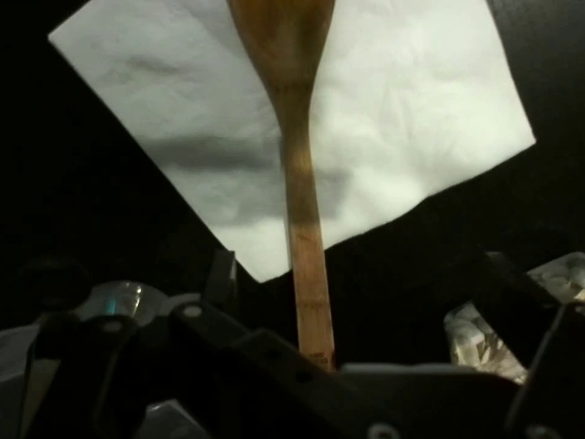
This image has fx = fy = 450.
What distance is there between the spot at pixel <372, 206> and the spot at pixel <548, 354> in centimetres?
Approx. 15.2 centimetres
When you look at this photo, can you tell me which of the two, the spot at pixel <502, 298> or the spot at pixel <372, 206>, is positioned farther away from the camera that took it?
The spot at pixel <372, 206>
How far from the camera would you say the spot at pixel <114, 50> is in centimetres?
Approx. 19.4 centimetres
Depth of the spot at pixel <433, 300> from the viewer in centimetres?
Approx. 27.9 centimetres
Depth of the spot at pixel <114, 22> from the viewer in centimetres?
Approx. 18.9 centimetres
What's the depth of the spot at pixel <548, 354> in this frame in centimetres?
Approx. 9.4 centimetres
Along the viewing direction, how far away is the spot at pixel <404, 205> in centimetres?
Approx. 24.2 centimetres
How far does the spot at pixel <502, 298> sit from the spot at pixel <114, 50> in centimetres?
Approx. 18.2 centimetres
